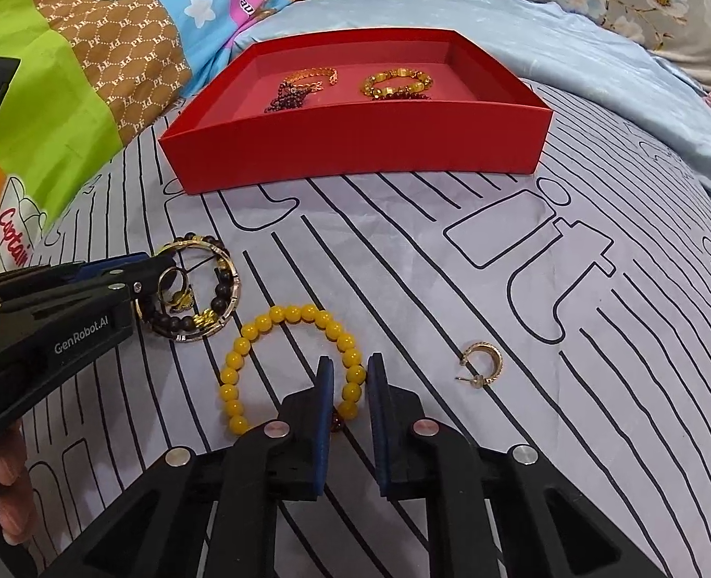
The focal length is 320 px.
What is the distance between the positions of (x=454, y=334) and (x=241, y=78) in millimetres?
317

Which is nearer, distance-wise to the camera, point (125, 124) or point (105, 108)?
point (105, 108)

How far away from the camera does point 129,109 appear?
26.9 cm

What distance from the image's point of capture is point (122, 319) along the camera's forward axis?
3.23 inches

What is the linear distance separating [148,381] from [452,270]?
0.158m

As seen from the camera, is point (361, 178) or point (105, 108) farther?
point (105, 108)

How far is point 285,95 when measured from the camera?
25.6cm

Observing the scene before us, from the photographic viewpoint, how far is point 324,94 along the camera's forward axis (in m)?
0.268

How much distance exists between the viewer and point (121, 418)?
0.118 metres

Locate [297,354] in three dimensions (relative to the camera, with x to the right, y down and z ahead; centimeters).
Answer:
(-2.5, 2.7, 13.3)

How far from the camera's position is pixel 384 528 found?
9.3 cm

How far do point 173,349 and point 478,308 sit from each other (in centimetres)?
14.5

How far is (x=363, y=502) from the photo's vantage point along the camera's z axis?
9.9 cm

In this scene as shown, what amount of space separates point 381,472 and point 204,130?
185 millimetres

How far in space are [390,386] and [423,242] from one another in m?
0.083

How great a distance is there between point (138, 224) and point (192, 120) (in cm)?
8.7

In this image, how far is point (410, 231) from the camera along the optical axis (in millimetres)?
162

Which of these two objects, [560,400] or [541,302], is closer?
[560,400]

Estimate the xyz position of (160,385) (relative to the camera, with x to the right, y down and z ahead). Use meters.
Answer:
(-0.092, 0.046, 0.128)

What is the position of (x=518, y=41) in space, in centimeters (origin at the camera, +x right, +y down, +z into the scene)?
(22.8, -34.2, 30.6)

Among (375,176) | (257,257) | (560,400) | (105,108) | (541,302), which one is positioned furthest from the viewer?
(105,108)

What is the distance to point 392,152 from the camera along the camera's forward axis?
0.175 meters

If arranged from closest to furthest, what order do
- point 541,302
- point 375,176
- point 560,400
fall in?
1. point 560,400
2. point 541,302
3. point 375,176
